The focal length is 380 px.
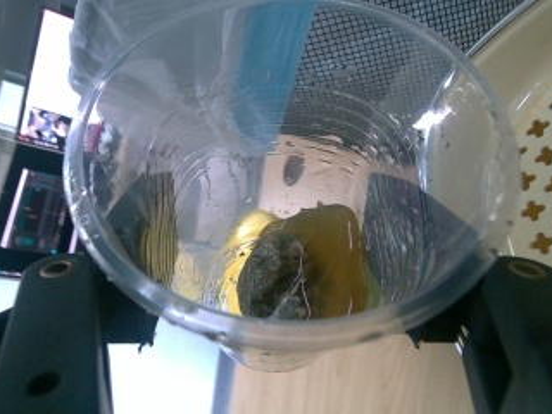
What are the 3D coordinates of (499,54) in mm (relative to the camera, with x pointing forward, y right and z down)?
(152, 87, -59)

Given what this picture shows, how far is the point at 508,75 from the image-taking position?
0.155 metres

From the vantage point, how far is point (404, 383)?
29.4 cm

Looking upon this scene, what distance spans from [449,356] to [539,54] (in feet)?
0.660

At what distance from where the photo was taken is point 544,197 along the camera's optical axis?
0.471 feet

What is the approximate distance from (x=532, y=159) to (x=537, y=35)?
0.046m

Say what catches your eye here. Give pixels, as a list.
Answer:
- tea bag (273,278)
- clear plastic cup (287,181)

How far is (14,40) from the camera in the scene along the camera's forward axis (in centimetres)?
221.7

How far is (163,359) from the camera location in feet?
5.950

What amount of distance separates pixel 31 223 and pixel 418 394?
235.2cm

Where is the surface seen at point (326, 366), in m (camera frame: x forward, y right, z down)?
(0.372, 0.049, 0.157)

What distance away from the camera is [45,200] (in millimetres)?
2099

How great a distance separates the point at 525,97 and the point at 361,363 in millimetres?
256

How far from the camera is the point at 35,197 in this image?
207.5 cm

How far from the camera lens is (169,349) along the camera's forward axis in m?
1.837
